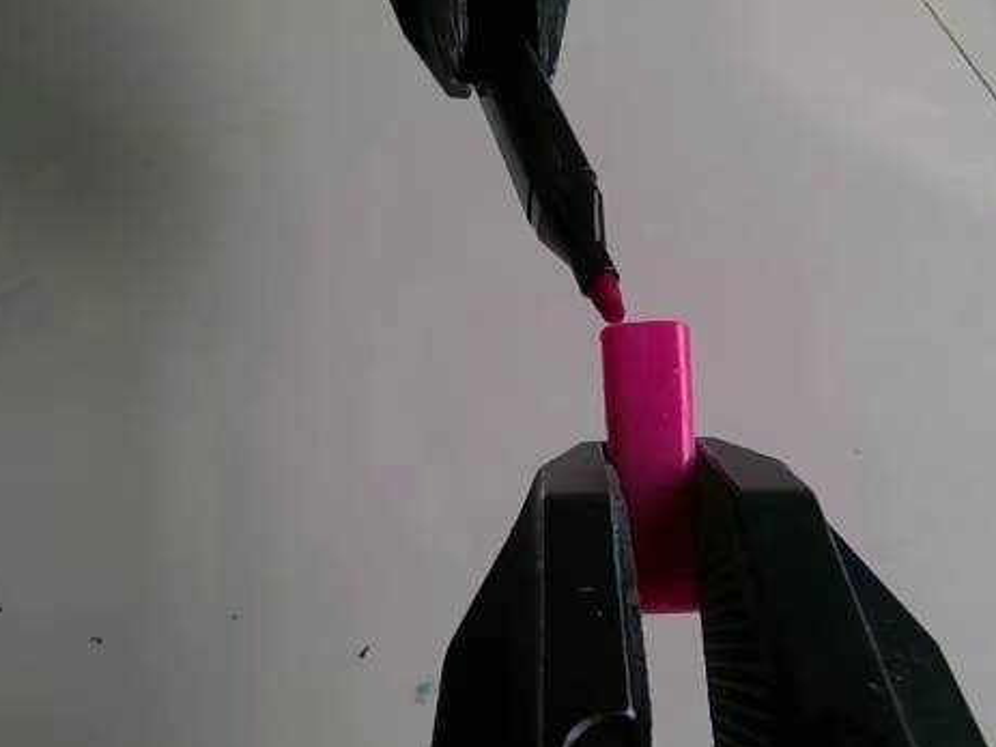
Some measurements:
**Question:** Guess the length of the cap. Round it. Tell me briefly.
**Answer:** The span of the cap along its longest direction is 0.03 m.

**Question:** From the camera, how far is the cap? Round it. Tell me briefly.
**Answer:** The cap appears at a camera distance of 0.09 m.

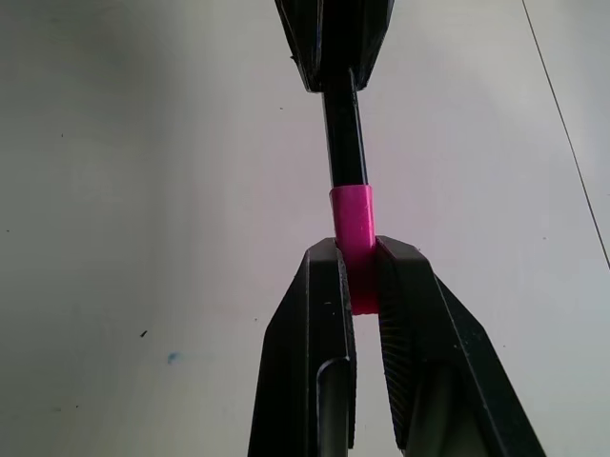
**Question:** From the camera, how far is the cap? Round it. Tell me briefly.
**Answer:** The cap appears at a camera distance of 0.09 m.

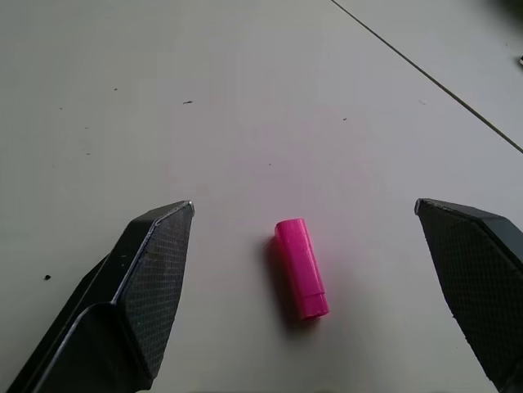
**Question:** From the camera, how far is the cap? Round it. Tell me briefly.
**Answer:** The cap appears at a camera distance of 0.11 m.

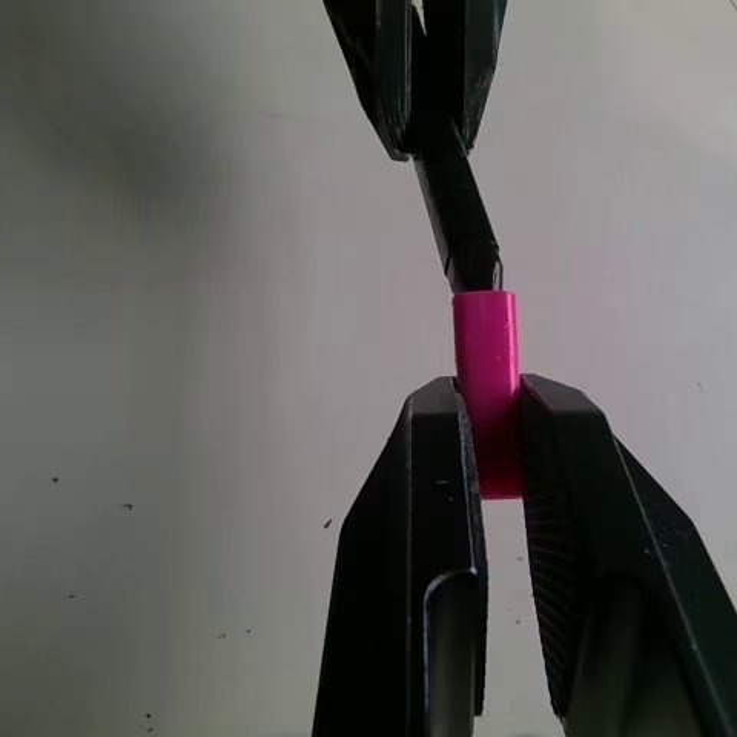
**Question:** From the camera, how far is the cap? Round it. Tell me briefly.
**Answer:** The cap appears at a camera distance of 0.09 m.

